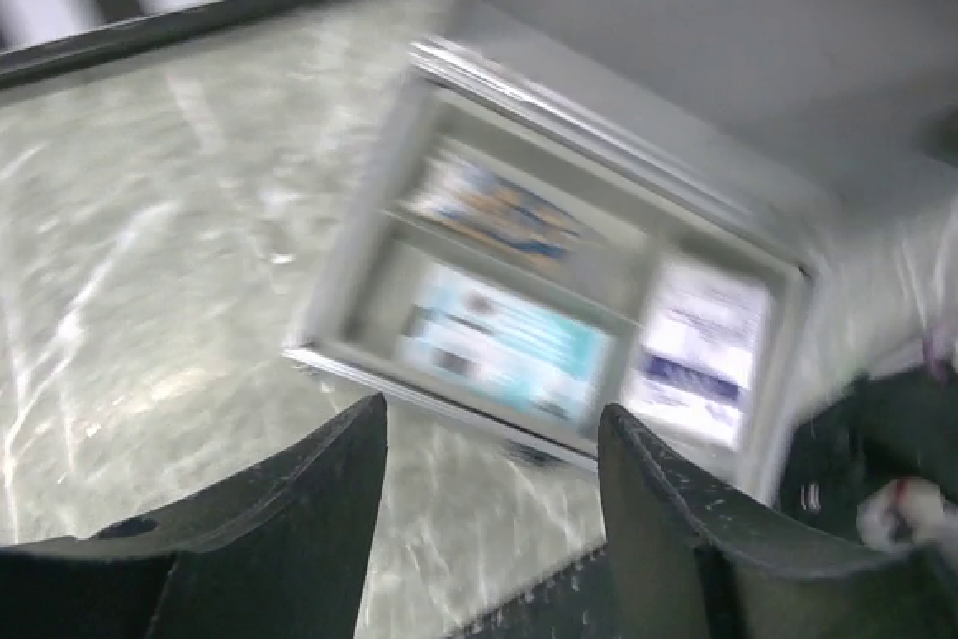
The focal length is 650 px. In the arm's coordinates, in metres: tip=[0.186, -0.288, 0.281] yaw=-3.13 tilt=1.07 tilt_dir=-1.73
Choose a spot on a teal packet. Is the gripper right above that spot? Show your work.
Teal packet: pixel (496, 342)
Going straight down, the gripper lands at: (381, 429)
Error right in the image ≈ 0.048 m
Error up in the image ≈ 0.044 m
Image right, in the arm's axes = (cos(yaw), sin(yaw)) = (cos(-3.13), sin(-3.13)) = (-1.000, -0.012)
Image up, in the arm's axes = (-sin(yaw), cos(yaw)) = (0.012, -1.000)
Move = error right * image right + error up * image up = 0.048 * (-1.000, -0.012) + 0.044 * (0.012, -1.000) = (-0.047, -0.045) m
Target = tip + move = (0.186, -0.288) + (-0.047, -0.045) = (0.139, -0.333) m
Distance to move = sqrt((-0.047)^2 + (-0.045)^2) = 0.065 m
Lined up (within 0.02 m)? 0.065 >= 0.02, so no
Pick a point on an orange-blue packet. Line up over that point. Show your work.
Orange-blue packet: pixel (486, 210)
Going straight down, the gripper lands at: (381, 429)
Error right in the image ≈ 0.039 m
Error up in the image ≈ 0.113 m
Image right, in the arm's axes = (cos(yaw), sin(yaw)) = (cos(-3.13), sin(-3.13)) = (-1.000, -0.012)
Image up, in the arm's axes = (-sin(yaw), cos(yaw)) = (0.012, -1.000)
Move = error right * image right + error up * image up = 0.039 * (-1.000, -0.012) + 0.113 * (0.012, -1.000) = (-0.038, -0.113) m
Target = tip + move = (0.186, -0.288) + (-0.038, -0.113) = (0.148, -0.401) m
Distance to move = sqrt((-0.038)^2 + (-0.113)^2) = 0.119 m
Already lined up (within 0.02 m)? 0.119 >= 0.02, so no
